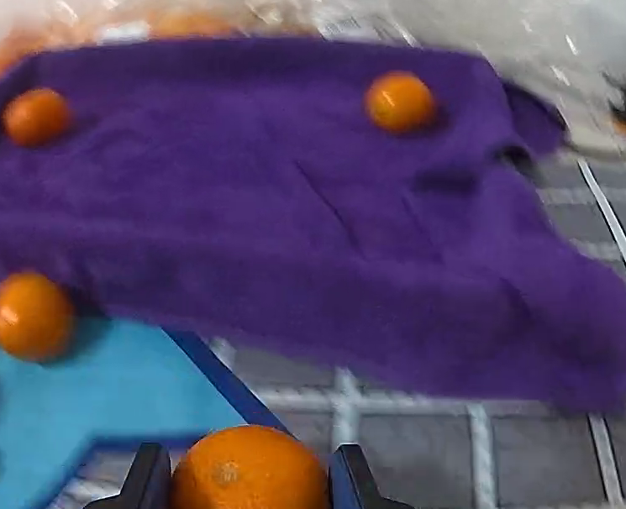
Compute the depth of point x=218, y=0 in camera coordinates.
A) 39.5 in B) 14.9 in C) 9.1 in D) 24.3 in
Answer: B
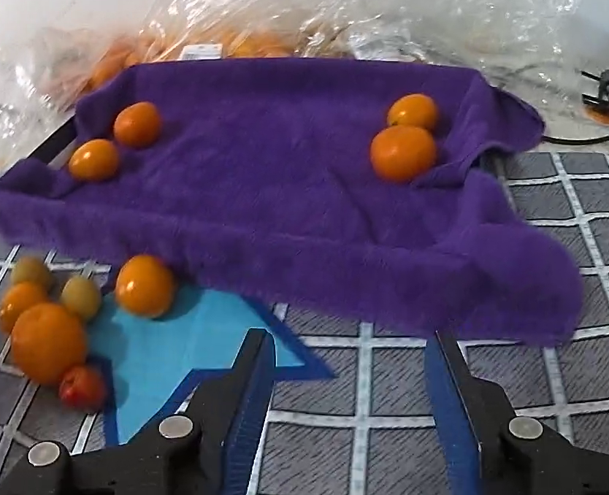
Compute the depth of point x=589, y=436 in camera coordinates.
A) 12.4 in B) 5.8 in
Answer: B
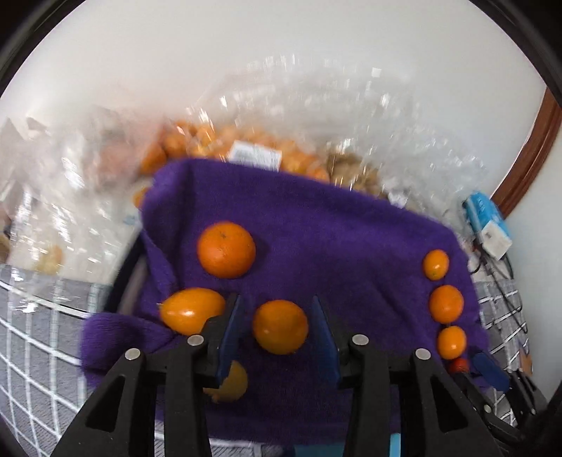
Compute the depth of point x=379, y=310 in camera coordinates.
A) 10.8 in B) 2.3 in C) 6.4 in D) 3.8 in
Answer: C
